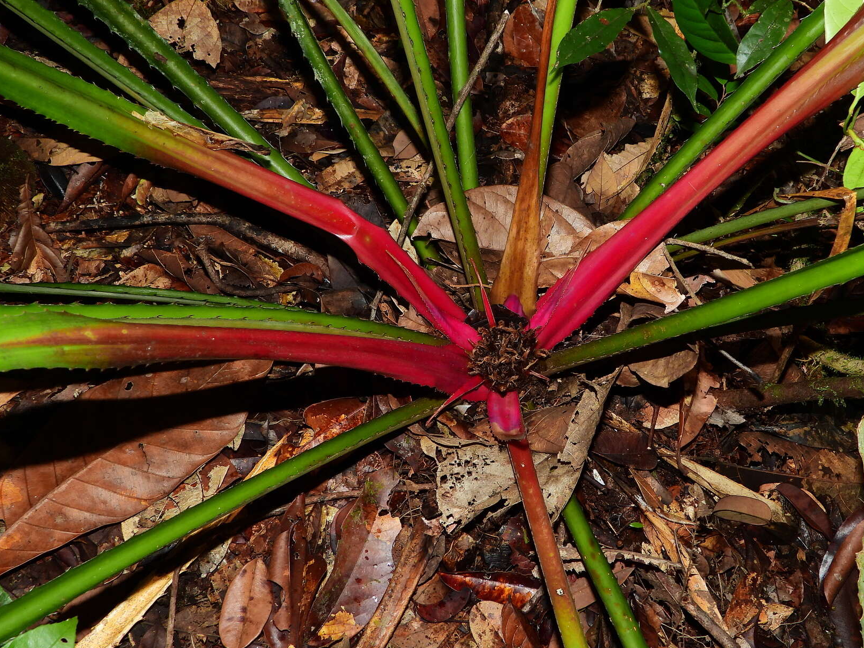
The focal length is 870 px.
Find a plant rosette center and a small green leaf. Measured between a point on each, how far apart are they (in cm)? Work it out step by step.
Plant rosette center: at (507, 354), depth ≈ 68.9 cm
Small green leaf: at (675, 55), depth ≈ 66.9 cm
Gap in the image plane ≈ 26.3 cm
Depth gap = 68.9 − 66.9 = 2.0 cm
Distance = √(gap in the image plane² + depth gap²) = √(26.3² + 2.0²) = 26.4 cm
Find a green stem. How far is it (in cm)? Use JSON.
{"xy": [831, 202], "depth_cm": 64.8}
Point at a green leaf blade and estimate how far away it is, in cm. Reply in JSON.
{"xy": [704, 21], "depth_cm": 68.2}
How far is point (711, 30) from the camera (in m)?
0.69
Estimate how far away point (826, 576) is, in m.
0.79
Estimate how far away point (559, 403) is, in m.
0.75
